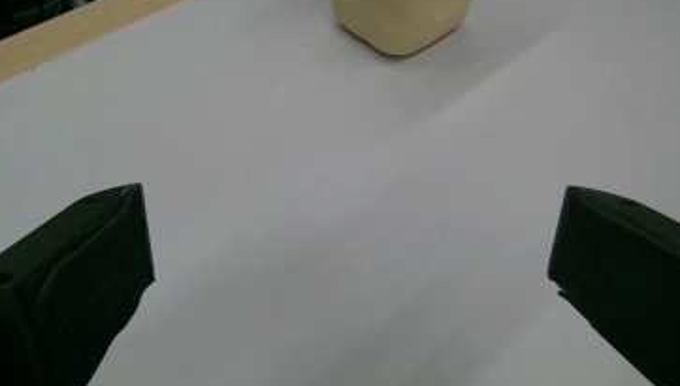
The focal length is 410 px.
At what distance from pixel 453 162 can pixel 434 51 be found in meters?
0.102

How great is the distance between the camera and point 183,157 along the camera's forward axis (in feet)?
0.833

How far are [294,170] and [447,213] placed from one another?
92 millimetres

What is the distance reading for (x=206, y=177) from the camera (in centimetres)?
24.5

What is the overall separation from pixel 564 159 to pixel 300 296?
0.174 m

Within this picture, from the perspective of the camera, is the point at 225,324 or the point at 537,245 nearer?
the point at 225,324

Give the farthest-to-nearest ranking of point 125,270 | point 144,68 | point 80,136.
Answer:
point 144,68, point 80,136, point 125,270

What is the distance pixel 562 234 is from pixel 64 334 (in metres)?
0.097

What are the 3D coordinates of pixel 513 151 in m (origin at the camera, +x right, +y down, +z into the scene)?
(0.104, -0.025, 0.251)

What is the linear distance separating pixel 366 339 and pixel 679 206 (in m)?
0.185

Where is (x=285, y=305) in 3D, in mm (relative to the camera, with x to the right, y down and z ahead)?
(-27, 56, 201)

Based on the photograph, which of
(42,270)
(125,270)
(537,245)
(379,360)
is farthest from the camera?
(537,245)

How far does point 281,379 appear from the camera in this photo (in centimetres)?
18.2

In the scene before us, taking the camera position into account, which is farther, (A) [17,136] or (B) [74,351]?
(A) [17,136]

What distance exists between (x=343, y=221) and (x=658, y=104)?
217mm

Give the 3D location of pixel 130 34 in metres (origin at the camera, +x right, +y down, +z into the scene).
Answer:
(-0.170, -0.129, 0.326)

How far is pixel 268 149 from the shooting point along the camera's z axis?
25.6 cm

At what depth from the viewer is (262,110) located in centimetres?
27.5

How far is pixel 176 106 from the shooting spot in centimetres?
27.9

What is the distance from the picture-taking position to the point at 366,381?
0.181m

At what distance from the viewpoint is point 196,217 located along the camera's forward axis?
230 mm

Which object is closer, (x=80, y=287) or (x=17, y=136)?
(x=80, y=287)

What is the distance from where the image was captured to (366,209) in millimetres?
230
